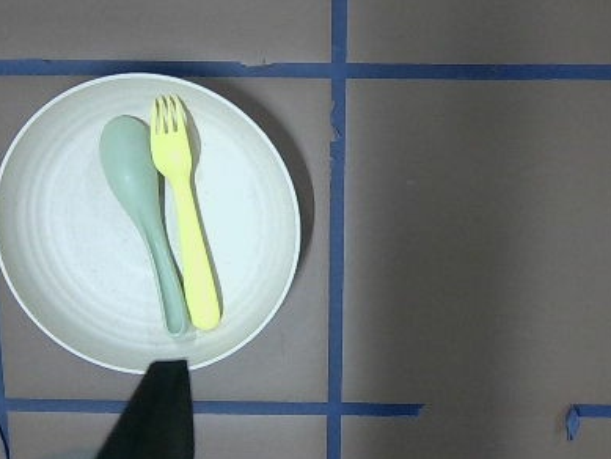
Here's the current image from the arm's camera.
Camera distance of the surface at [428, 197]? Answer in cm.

Roughly 48.7 cm.

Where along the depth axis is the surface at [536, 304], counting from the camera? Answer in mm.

It's about 500 mm away.

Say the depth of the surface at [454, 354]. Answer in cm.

Maybe 51.4 cm.

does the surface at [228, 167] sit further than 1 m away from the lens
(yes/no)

no

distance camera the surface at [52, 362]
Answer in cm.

It's about 53.7 cm away.

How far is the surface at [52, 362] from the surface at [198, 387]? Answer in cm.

About 10.4 cm, straight-line.

